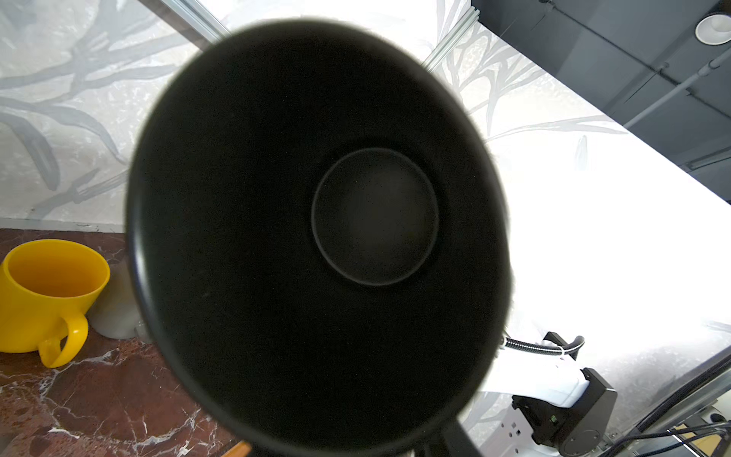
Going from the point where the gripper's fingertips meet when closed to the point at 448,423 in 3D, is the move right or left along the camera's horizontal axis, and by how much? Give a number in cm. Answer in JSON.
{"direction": "right", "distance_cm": 1.8}

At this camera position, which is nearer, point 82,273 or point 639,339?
point 82,273

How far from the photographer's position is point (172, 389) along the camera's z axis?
374 millimetres

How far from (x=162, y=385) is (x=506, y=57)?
1.082 m

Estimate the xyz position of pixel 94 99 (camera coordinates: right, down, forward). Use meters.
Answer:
(-0.384, -0.171, 0.365)

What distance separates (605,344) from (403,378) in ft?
2.906

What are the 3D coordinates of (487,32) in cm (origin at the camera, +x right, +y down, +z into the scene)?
(38.4, -56.8, 79.8)

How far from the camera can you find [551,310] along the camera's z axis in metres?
0.707

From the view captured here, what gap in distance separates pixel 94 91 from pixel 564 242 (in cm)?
101.4

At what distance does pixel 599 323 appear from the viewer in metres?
0.670

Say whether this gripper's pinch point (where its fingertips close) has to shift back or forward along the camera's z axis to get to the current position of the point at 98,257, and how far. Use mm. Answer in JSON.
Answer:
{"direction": "forward", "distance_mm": 230}

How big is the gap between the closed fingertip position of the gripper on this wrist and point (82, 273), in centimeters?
42.5

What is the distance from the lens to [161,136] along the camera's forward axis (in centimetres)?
6.0

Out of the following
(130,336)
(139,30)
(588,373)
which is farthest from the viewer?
(130,336)

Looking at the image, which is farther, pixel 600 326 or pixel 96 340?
pixel 600 326

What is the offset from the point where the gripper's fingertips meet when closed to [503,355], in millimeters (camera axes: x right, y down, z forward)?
(167, 92, 213)

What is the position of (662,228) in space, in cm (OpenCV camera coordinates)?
(74.0, 0.1, 63.5)

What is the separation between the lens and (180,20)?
367mm

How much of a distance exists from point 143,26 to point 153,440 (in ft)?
1.662

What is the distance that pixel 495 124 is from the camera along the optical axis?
0.780 meters

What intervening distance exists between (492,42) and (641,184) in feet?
1.802

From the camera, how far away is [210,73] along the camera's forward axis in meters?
0.061

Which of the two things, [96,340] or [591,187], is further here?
[591,187]

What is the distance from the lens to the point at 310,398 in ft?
0.230

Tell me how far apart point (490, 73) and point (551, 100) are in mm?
190

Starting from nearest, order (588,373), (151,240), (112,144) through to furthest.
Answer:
(151,240) < (588,373) < (112,144)

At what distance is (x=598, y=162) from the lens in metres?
0.685
